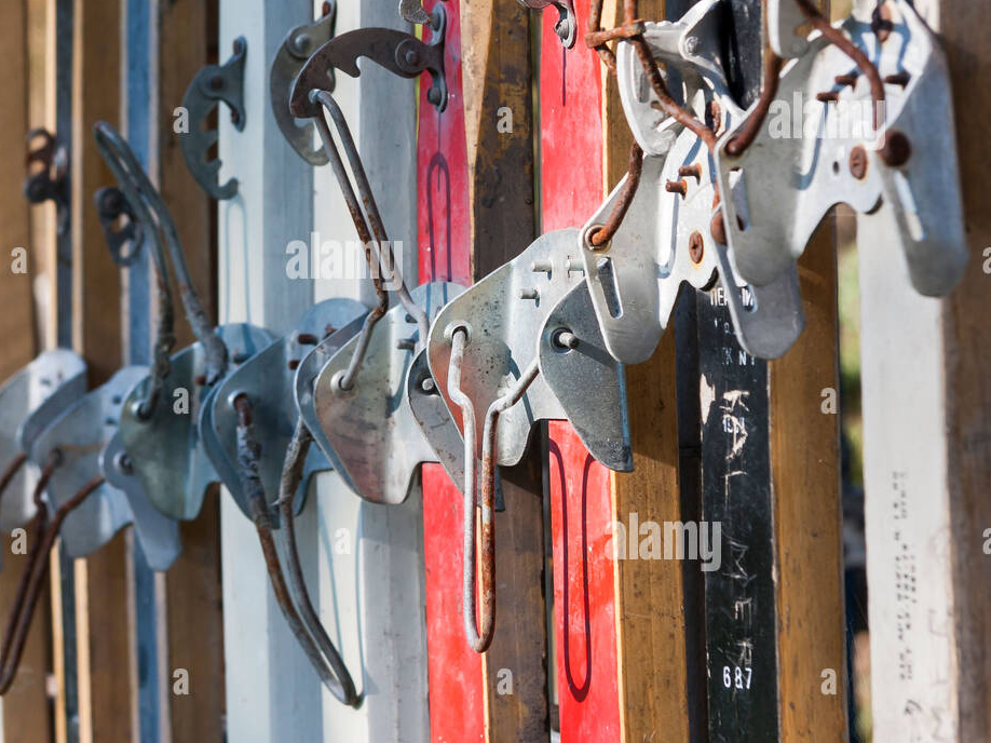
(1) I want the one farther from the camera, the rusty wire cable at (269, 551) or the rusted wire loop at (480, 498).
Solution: The rusty wire cable, it's more distant.
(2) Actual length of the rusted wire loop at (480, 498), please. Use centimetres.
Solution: Estimated 8.4 centimetres.
